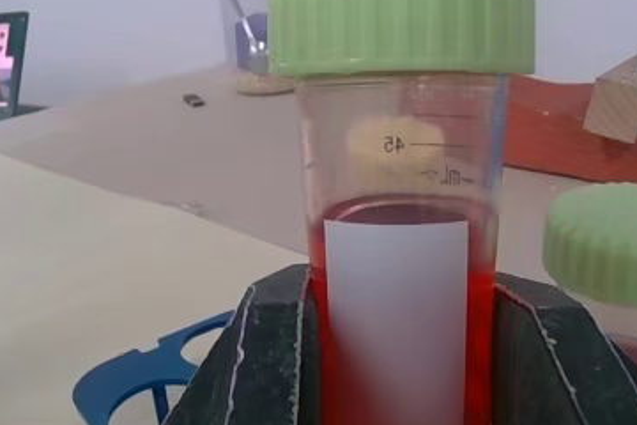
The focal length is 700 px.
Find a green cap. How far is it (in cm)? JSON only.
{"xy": [379, 15], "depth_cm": 6.9}
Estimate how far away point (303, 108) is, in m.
0.082
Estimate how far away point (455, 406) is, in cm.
8.5
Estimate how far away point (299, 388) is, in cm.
6.4
